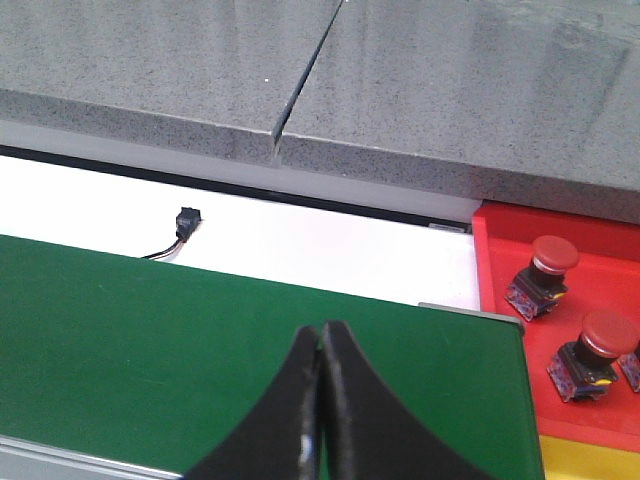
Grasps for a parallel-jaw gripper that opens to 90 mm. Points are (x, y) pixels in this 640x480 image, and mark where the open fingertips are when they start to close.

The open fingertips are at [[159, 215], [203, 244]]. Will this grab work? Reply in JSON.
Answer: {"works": true}

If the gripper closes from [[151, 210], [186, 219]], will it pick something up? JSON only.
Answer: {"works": false, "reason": "finger_hits_object"}

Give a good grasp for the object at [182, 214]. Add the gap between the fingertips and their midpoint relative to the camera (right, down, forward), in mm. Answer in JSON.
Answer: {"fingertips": [[168, 222], [206, 230]], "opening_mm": 41, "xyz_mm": [-135, -2, 513]}

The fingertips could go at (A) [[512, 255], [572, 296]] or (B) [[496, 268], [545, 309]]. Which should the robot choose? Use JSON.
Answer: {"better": "A", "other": "misses"}

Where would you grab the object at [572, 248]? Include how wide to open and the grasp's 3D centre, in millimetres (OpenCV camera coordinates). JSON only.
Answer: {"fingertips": [[511, 258], [578, 290]], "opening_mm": 59, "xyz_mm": [198, 40, 434]}

